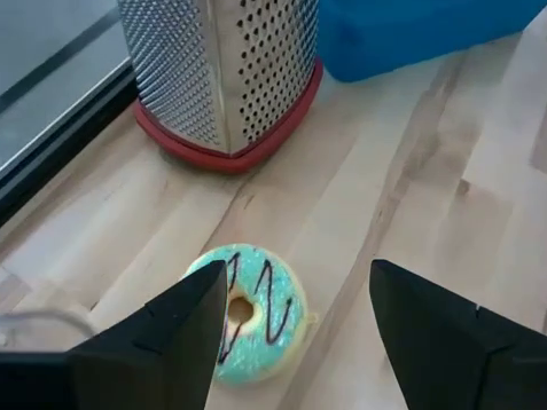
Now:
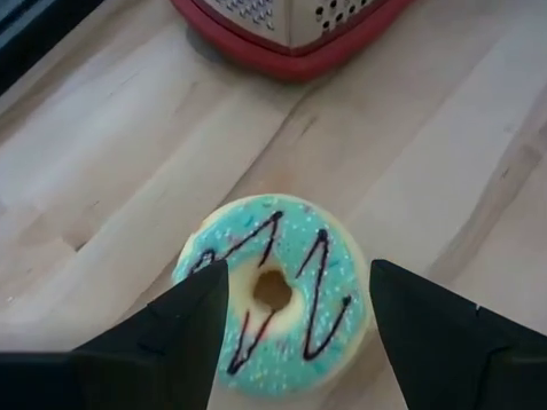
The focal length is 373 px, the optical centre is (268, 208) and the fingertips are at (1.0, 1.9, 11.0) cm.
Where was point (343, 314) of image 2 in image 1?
[288, 310]
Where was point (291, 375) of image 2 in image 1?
[261, 356]
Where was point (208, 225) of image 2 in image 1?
[190, 269]
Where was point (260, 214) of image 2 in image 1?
[225, 256]
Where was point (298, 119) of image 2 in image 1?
[242, 198]
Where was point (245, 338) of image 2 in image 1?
[227, 337]
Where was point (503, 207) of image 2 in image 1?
[383, 235]
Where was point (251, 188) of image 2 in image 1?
[215, 247]
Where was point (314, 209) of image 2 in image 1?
[260, 248]
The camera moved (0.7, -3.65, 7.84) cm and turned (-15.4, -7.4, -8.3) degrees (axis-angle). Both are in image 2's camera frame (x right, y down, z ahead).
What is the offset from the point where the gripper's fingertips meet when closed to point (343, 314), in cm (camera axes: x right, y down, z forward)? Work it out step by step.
Same point in image 1: (288, 310)
Lens distortion: small
Without the rotation = (288, 310) rotated by (15.4, 7.4, 8.3) degrees = (328, 213)
Parallax in y = 213 - 314 = -101 px
Pixels from centre = 213 - 208 = 5 px
Depth = (focal length · move down - pixels from centre · move ahead) / parallax = (373 · (-3.65) - 5 · 7.84) / (-101) = (-1361.45 - 39.2) / (-101) = -1400.65 / (-101) = 13.9 cm
Right of the camera = (x - centre x) · depth / focal length = (343 - 268) · 13.9 / 373 = 2.8 cm
Down from the camera = (y - centre y) · depth / focal length = (314 - 208) · 13.9 / 373 = 4.0 cm
Offset = (right, down, depth) - fingertips = (2.8, 4.0, 13.9) - (1.0, 1.9, 11.0) = (1.8, 2.1, 2.9) cm
If I closed now, would that point be between the fingertips? no
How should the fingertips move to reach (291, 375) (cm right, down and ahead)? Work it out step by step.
Same point in image 1: (261, 356)
Lens distortion: small
Without the rotation = (261, 356) rotated by (15.4, 7.4, 8.3) degrees = (295, 250)
Parallax in y = 250 - 375 = -125 px
Pixels from centre = 250 - 208 = 42 px
Depth = (focal length · move down - pixels from centre · move ahead) / parallax = (373 · (-3.65) - 42 · 7.84) / (-125) = (-1361.45 - 329.28) / (-125) = -1690.73 / (-125) = 13.5 cm
Right of the camera = (x - centre x) · depth / focal length = (291 - 268) · 13.5 / 373 = 0.8 cm
Down from the camera = (y - centre y) · depth / focal length = (375 - 208) · 13.5 / 373 = 6.0 cm
Offset = (right, down, depth) - fingertips = (0.8, 6.0, 13.5) - (1.0, 1.9, 11.0) = (-0.2, 4.1, 2.5) cm
If I closed now, would that point be between the fingertips? no
